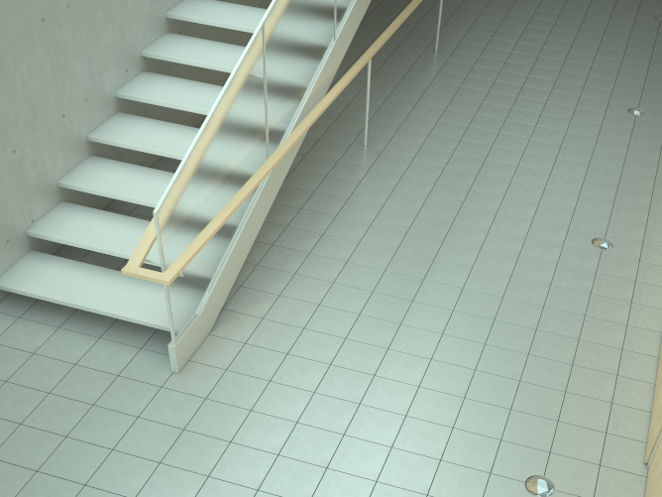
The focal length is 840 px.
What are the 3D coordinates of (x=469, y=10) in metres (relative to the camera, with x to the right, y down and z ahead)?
(1.83, -2.98, 12.36)

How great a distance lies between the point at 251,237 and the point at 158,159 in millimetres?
2139

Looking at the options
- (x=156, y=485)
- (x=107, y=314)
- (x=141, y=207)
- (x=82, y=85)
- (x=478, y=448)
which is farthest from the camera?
(x=141, y=207)

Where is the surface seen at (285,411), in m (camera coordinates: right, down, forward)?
(-0.30, 1.04, 5.50)

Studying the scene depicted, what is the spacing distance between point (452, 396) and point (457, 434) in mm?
385

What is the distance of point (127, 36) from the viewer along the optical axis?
770cm

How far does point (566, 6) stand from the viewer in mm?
12679

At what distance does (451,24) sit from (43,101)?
6514mm

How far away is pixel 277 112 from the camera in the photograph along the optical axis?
22.5 ft

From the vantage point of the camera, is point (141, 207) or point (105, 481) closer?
point (105, 481)

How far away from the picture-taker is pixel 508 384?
5794 millimetres

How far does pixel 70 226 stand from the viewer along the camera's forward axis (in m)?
6.74

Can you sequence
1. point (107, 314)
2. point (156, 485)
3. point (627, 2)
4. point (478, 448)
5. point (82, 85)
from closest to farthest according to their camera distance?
point (156, 485)
point (478, 448)
point (107, 314)
point (82, 85)
point (627, 2)

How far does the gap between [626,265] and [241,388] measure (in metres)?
3.49

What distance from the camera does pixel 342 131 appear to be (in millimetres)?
9121

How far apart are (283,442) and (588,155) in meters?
5.07

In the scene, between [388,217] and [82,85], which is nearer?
[82,85]

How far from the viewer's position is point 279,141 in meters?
6.98

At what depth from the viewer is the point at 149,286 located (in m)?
6.38

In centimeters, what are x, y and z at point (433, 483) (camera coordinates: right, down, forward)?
(62, 139, 496)

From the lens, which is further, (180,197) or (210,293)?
(210,293)

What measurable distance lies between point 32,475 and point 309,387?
1.85 m

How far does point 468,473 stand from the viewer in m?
5.04
